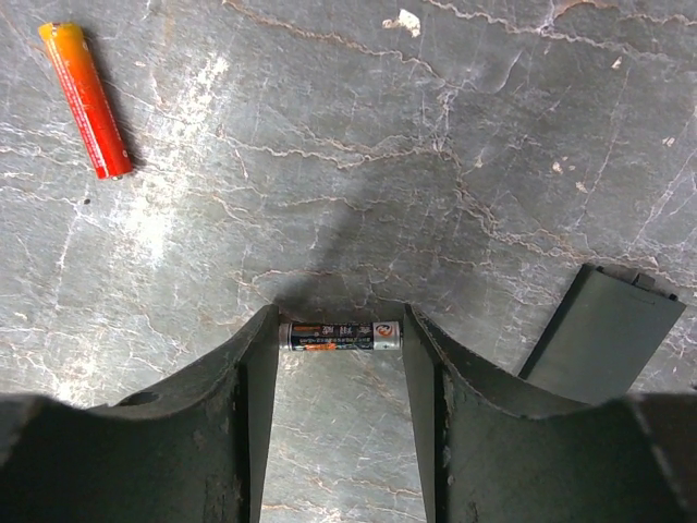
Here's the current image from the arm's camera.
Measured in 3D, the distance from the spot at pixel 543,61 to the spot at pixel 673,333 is 109 millimeters.
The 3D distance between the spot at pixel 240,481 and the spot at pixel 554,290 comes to 119 millimeters.
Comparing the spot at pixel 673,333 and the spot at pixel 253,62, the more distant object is the spot at pixel 673,333.
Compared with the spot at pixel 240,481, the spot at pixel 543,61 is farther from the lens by 37 millimeters.
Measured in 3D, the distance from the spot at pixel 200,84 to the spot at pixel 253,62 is 17 millimeters.
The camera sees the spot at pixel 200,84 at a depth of 129 millimeters.
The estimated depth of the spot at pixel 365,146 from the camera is 134 millimeters.
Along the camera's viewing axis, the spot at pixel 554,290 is 149 millimeters out.
